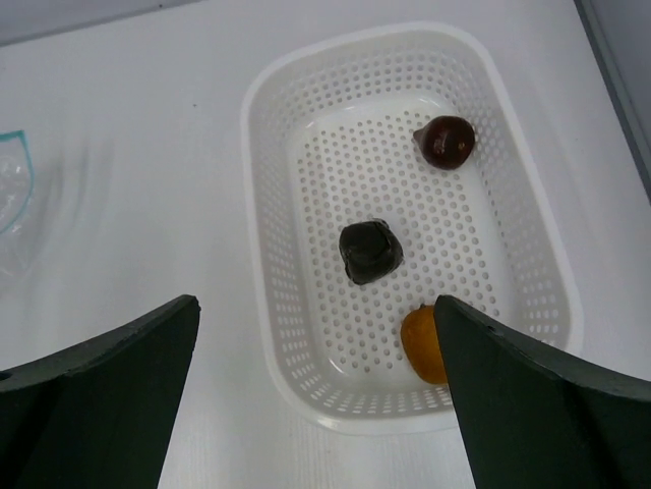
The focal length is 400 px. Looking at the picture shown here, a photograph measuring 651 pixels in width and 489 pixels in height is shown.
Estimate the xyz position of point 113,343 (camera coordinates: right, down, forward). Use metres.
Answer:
(-0.050, 0.023, 0.093)

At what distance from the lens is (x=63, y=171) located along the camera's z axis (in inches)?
20.06

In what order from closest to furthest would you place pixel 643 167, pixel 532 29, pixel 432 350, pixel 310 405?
pixel 310 405
pixel 432 350
pixel 643 167
pixel 532 29

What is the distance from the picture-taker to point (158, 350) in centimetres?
11.1

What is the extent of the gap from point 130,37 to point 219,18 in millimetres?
135

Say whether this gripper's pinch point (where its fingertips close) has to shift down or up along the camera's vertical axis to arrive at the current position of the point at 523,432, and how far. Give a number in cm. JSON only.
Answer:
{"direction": "down", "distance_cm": 1.9}

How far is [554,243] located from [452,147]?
136mm

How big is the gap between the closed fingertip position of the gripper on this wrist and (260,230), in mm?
210

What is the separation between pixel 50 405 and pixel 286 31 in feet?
1.798

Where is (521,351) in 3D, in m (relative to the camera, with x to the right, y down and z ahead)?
(0.045, 0.024, 0.091)

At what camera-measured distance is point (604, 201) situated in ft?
1.266

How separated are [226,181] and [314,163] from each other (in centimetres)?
10.6

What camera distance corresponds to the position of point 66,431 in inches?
2.83

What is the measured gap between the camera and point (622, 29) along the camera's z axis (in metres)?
0.433

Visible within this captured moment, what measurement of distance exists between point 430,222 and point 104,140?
42.5 centimetres

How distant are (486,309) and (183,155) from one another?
383mm

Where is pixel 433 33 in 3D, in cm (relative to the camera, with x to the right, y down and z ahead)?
(10.3, -20.5, 37.7)

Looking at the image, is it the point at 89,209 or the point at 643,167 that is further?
the point at 89,209

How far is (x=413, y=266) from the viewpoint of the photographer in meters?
0.395

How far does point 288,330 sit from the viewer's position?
34.8 cm

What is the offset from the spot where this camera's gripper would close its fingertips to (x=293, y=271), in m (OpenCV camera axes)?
(-0.028, 0.003, 0.249)

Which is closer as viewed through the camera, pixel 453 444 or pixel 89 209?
pixel 453 444

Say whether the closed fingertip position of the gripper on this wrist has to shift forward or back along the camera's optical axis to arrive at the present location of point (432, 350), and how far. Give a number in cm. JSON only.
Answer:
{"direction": "forward", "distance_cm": 17.7}

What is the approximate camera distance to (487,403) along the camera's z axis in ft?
0.336

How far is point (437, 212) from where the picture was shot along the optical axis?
40.6 cm

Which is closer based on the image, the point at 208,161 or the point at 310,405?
the point at 310,405

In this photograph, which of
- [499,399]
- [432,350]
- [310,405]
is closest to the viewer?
[499,399]
